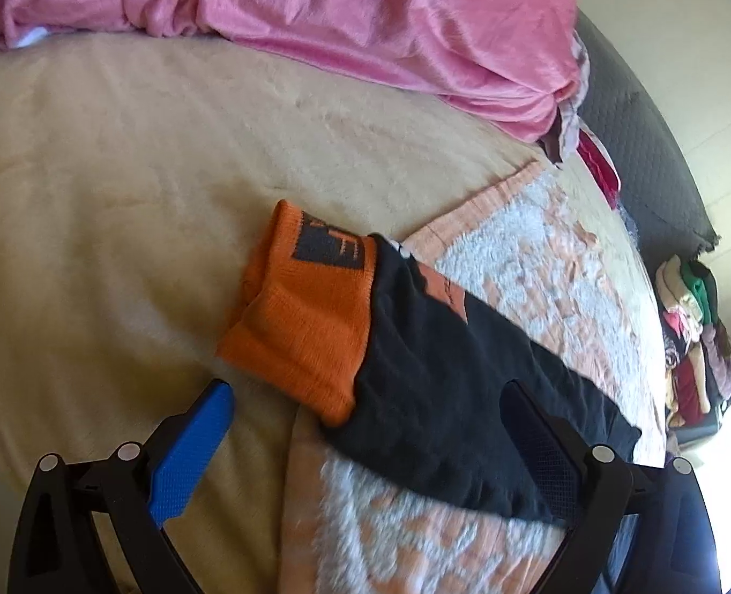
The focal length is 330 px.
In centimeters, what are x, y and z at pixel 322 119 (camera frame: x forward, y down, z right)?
(20.9, -12.5, -3.0)

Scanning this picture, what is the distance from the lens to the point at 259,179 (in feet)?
0.52

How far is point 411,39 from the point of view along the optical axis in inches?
8.16

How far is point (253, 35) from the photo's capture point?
0.19m

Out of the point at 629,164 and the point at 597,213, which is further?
the point at 629,164

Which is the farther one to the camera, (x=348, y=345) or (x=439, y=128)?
(x=439, y=128)

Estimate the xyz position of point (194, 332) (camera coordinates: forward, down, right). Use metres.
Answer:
(0.112, 0.013, -0.064)

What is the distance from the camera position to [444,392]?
0.15m

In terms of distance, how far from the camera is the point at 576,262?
1.339 ft

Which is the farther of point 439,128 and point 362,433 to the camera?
point 439,128

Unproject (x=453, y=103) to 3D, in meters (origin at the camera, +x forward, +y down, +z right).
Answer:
(0.374, -0.257, 0.116)

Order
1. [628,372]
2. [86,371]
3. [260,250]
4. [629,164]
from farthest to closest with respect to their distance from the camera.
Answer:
[629,164] > [628,372] > [260,250] > [86,371]

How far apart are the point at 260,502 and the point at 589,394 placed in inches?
11.50

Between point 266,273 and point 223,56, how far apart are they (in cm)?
19.1

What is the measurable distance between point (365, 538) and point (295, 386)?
0.238ft

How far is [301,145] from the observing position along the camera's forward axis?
0.19m

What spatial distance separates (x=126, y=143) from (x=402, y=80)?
0.858 feet

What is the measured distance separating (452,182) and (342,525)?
0.26m

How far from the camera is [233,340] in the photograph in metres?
0.10

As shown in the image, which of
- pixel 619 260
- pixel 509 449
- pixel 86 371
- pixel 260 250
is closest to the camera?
pixel 86 371

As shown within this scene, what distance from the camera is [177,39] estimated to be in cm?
16.5

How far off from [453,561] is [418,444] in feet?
0.26

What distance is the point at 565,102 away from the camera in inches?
20.83
